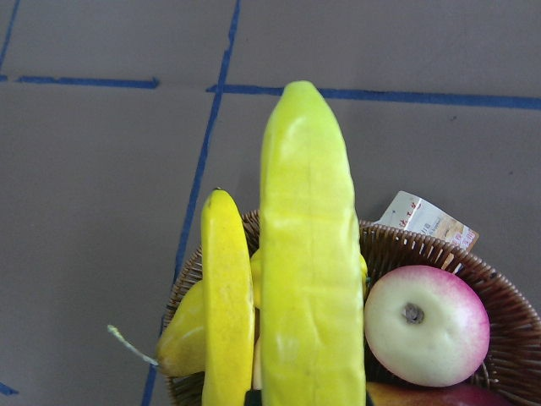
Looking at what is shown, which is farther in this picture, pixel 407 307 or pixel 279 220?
pixel 407 307

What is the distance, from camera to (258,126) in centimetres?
41.4

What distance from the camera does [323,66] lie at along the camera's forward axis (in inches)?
15.71

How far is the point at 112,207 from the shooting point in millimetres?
469

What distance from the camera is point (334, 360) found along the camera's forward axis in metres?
0.106

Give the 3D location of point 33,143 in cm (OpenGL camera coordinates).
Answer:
(-32.9, 8.1, -53.9)

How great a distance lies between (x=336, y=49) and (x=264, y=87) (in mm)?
84

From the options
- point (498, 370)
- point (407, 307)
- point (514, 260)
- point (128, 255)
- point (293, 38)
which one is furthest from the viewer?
point (128, 255)

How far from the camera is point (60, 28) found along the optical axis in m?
0.561

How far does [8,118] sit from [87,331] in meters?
0.340

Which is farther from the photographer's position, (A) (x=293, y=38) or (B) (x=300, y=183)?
(A) (x=293, y=38)

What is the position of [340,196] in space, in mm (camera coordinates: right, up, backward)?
(20, 1, -114)

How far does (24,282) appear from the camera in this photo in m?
0.500

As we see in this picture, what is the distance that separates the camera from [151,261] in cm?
43.5

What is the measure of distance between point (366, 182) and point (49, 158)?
1.373ft

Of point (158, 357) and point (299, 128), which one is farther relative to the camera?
point (158, 357)

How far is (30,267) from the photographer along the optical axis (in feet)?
1.644

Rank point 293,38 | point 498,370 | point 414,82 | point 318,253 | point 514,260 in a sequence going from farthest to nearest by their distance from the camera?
point 293,38, point 414,82, point 514,260, point 498,370, point 318,253

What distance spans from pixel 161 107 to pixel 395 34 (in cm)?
27.2

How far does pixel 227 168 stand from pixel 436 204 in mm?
210

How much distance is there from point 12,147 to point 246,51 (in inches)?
14.62

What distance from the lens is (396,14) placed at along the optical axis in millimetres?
380

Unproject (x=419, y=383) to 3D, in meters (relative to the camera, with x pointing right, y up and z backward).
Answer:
(0.098, -0.120, -0.258)
